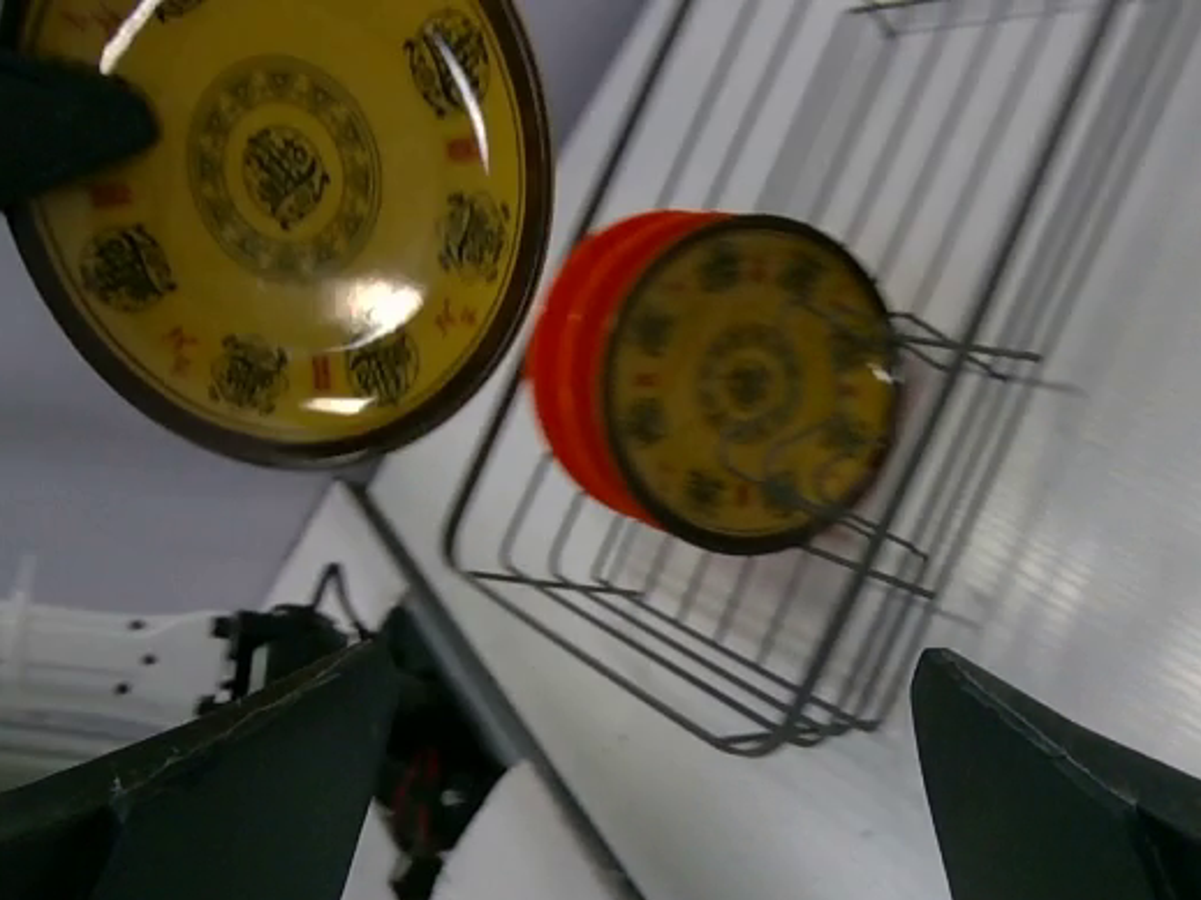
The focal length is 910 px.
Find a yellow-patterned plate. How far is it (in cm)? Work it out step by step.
Position in the image: (301, 278)
Edge pixels: (15, 232), (547, 232)
Span in the image = 547 − 15 = 532 px
Real span ≈ 13.7 cm
Distance from the camera = focal length × real span / span in the image = 910 × 13.7 / 532 = 23.4 cm
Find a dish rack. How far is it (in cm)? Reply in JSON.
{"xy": [966, 137], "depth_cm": 44.8}
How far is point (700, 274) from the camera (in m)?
0.374
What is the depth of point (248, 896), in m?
0.102
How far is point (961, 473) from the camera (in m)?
0.401
